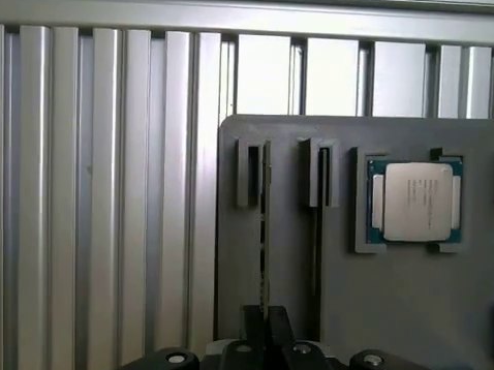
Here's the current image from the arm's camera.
the square processor seen at column 412, row 195 width ... 2.0 inches.
the square processor seen at column 412, row 195 observed depth ... 8.5 inches.
